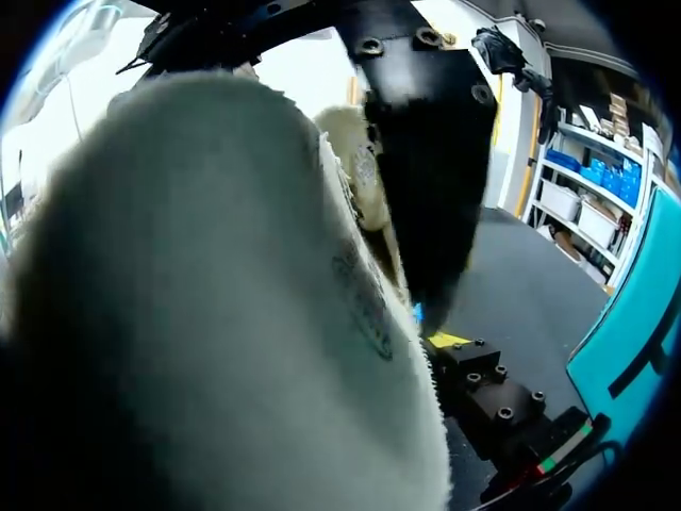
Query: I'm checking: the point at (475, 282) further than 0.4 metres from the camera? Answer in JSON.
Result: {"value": false}
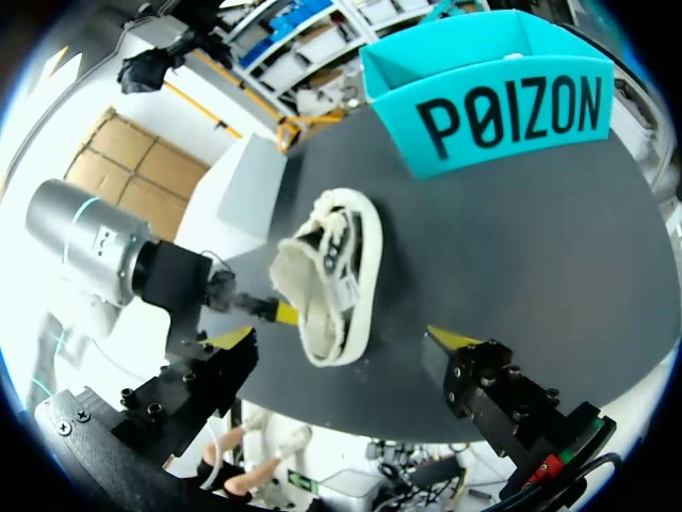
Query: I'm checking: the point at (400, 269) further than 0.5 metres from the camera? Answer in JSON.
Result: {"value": false}
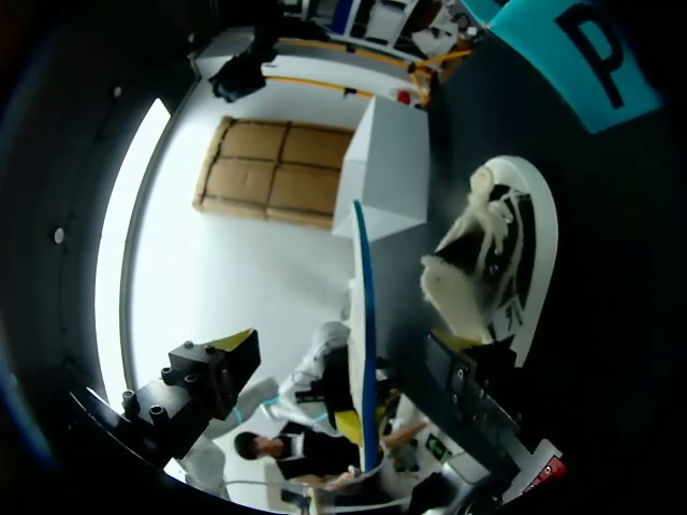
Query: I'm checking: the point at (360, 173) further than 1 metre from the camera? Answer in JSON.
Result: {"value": false}
